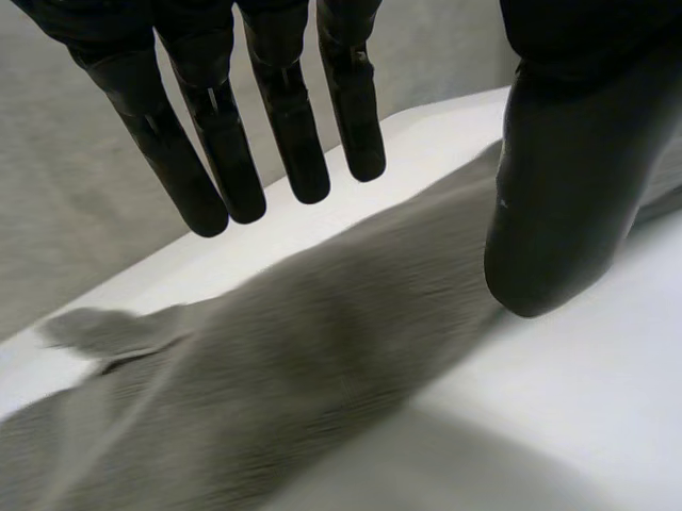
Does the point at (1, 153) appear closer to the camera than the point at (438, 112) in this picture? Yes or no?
yes
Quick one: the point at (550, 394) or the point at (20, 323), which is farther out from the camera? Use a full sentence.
Of the point at (20, 323) and the point at (550, 394), the one sitting further away is the point at (20, 323).
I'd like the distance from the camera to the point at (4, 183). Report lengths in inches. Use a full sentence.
The point at (4, 183) lies at roughly 20.2 inches from the camera.
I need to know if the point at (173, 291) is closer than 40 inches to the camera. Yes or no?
yes
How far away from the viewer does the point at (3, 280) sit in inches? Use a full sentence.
The estimated depth of the point at (3, 280) from the camera is 20.6 inches.
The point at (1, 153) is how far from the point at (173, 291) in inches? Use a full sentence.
The point at (173, 291) and the point at (1, 153) sit about 11.7 inches from each other.
